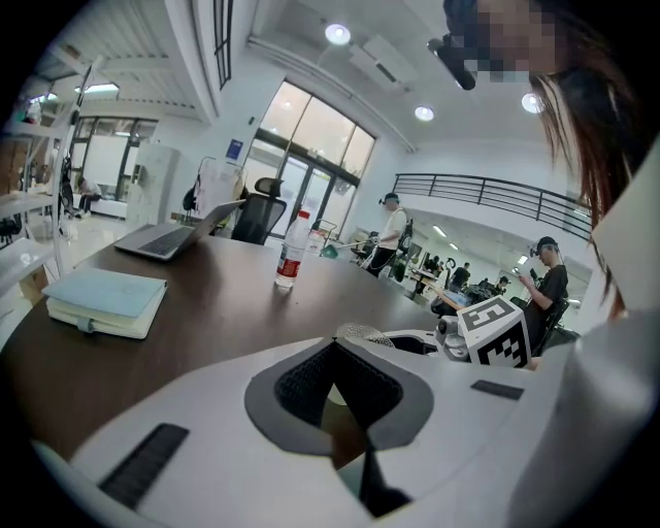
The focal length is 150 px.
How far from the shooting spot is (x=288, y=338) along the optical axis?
0.881 feet

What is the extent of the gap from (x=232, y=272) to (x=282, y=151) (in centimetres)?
445.9

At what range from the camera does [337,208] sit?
4.935 meters

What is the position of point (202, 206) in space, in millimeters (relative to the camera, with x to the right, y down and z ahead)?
(-2764, -1169, 2646)

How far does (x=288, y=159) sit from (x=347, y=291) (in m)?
4.465

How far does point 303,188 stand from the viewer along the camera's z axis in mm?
4211

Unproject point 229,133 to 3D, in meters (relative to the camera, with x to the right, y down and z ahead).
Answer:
(-2.354, -2.927, 2.558)

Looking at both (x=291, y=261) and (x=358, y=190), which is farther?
(x=358, y=190)

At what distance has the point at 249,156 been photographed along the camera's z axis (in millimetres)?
3208

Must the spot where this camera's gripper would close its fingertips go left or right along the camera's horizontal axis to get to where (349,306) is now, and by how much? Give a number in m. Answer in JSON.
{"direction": "right", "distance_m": 0.043}

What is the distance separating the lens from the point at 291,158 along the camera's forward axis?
3748mm

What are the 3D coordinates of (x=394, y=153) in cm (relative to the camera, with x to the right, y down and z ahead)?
(223.7, -394.9, 477.8)

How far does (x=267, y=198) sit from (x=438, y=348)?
151.6 cm

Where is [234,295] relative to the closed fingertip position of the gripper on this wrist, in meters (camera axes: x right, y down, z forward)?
(-0.233, 0.024, 0.209)

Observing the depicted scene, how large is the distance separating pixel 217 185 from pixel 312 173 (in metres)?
2.592

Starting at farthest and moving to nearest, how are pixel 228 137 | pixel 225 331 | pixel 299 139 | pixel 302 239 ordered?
pixel 299 139, pixel 228 137, pixel 302 239, pixel 225 331

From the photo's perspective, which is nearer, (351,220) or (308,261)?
(308,261)

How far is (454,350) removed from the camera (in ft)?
0.405

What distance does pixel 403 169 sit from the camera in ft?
16.301

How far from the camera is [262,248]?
2.318ft

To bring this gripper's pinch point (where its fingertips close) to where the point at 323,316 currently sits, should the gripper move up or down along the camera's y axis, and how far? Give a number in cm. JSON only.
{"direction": "down", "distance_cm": 8.4}

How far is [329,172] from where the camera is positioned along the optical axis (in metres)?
4.366

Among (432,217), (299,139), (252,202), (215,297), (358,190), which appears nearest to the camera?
(215,297)

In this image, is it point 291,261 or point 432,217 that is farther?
point 432,217

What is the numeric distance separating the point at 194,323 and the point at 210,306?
0.178 feet

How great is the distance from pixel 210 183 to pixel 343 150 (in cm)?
385.4

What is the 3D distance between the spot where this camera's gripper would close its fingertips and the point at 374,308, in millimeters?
452
